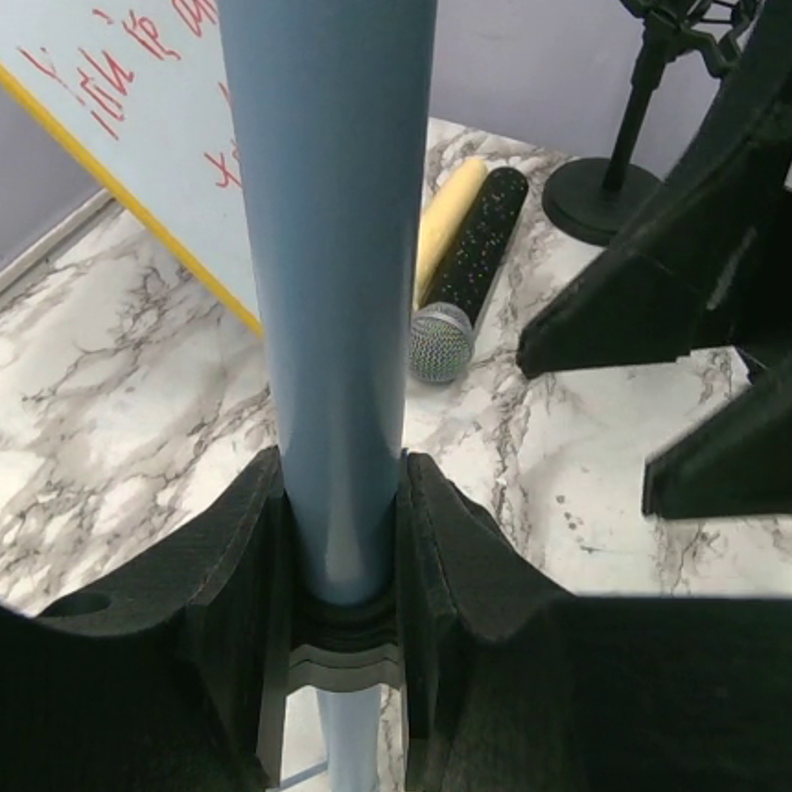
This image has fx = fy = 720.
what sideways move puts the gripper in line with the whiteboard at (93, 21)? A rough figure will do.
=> Compared with the fingertips, the whiteboard at (93, 21) sits off to the side by 0.15 m left.
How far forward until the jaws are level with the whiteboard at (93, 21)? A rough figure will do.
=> The forward offset of the whiteboard at (93, 21) from the gripper's fingertips along the gripper's pointing direction is 0.33 m.
